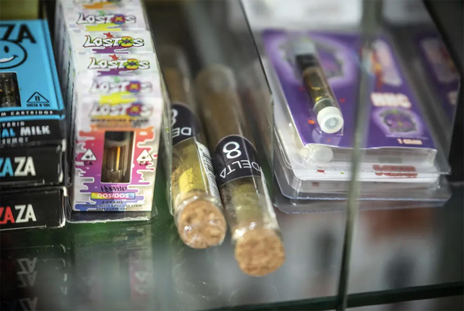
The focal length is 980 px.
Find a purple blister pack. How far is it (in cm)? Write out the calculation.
Location: (345, 86)
Edge pixels: (264, 44), (433, 143)
Size in pixels = sqrt((433 - 264)**2 + (143 - 44)**2) = 196 px
Actual size ~ 9.6 cm
Depth = focal length * actual size / size in pixels = 980 * 9.6 / 196 = 48.0 cm
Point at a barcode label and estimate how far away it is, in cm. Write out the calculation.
Location: (209, 170)
Edge pixels: (199, 142), (219, 201)
Size in pixels = sqrt((219 - 199)**2 + (201 - 142)**2) = 62 px
Actual size ~ 2.7 cm
Depth = focal length * actual size / size in pixels = 980 * 2.7 / 62 = 42.7 cm
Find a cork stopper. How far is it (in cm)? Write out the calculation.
Location: (201, 225)
Edge pixels: (179, 212), (224, 237)
Size in pixels = sqrt((224 - 179)**2 + (237 - 212)**2) = 51 px
Actual size ~ 2.1 cm
Depth = focal length * actual size / size in pixels = 980 * 2.1 / 51 = 40.4 cm
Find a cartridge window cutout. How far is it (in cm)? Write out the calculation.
Location: (117, 157)
Edge pixels: (114, 182), (120, 131)
Size in pixels = sqrt((120 - 114)**2 + (182 - 131)**2) = 51 px
Actual size ~ 2.1 cm
Depth = focal length * actual size / size in pixels = 980 * 2.1 / 51 = 40.4 cm
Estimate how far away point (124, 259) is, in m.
0.425
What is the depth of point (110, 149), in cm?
40.4
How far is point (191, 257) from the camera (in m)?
0.427
